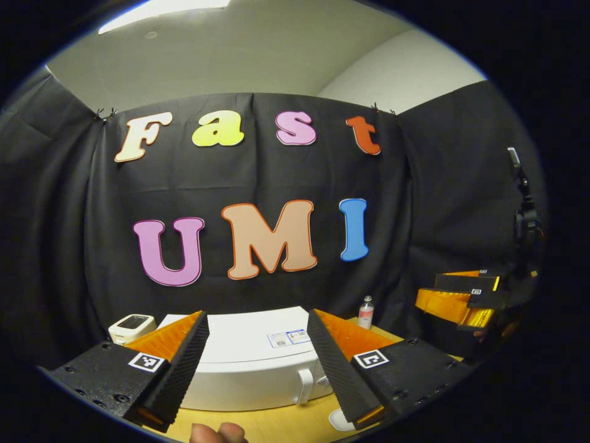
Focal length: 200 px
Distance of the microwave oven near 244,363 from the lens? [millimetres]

~262 millimetres

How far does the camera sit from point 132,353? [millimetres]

~48 millimetres

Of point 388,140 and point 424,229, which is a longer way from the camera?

point 388,140

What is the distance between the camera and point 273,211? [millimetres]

~775 millimetres

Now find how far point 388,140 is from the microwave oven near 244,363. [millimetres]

~1352 millimetres

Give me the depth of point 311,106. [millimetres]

~919 millimetres

